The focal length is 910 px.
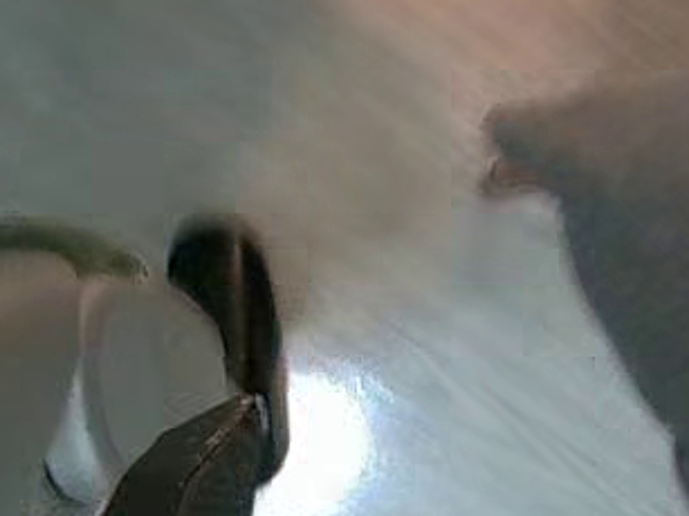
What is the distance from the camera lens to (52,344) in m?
0.259

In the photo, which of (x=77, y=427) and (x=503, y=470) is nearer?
(x=77, y=427)

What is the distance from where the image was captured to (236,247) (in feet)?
1.967

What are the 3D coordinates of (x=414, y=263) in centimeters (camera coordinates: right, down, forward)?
(4.7, 0.4, 60.9)

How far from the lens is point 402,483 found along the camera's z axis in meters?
0.630

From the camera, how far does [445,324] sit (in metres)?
0.613

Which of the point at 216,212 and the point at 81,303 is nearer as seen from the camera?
the point at 81,303

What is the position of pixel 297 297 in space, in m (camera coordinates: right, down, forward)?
(-0.030, 0.027, 0.614)

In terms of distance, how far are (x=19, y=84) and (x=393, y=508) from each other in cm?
37.3

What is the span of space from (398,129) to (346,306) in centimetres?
12.2

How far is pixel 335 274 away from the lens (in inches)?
24.12

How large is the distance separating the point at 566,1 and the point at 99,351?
1.349 ft

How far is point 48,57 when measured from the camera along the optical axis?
606 mm

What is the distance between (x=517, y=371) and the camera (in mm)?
612

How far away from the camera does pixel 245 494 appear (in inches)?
4.31

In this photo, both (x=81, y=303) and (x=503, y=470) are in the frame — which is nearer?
(x=81, y=303)

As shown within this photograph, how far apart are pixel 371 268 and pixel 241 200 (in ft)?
0.313

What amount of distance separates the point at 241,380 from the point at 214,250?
0.085 metres

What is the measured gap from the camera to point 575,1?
0.584 m

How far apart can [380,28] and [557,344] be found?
0.785ft

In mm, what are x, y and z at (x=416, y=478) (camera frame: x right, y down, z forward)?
(50, 155, 629)
